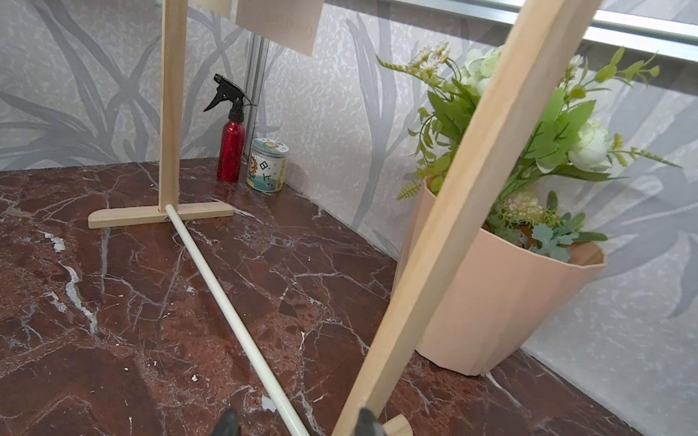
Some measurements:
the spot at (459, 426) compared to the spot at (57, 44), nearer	The spot at (459, 426).
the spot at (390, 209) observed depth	0.682 metres.
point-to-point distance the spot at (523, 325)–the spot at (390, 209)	0.336 metres.
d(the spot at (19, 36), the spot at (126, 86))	0.171 metres.
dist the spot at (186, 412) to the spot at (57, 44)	0.604 metres.
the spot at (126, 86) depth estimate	0.609 metres.
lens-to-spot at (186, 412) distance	0.275 metres.
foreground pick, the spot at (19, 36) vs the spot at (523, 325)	The spot at (523, 325).
